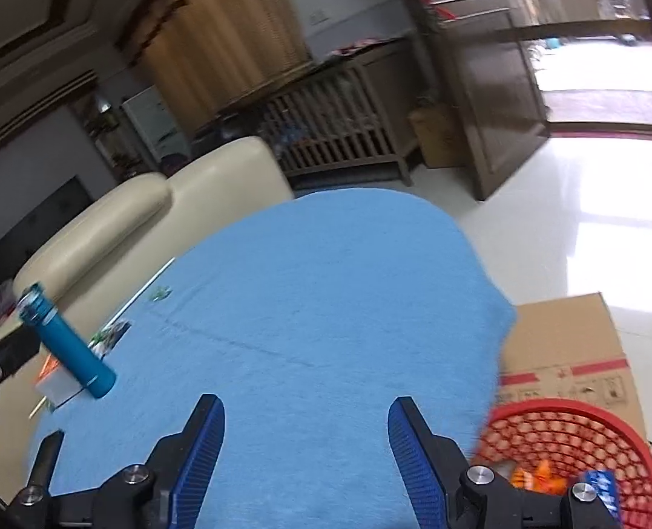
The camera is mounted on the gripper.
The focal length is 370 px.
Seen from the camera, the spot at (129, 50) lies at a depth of 146.6 in.
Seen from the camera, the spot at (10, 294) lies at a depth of 82.4 in.
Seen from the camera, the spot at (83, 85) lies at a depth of 140.3 in.
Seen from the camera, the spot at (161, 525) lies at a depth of 2.4 in.
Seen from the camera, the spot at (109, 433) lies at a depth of 17.3 in.
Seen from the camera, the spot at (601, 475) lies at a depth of 8.7 in.
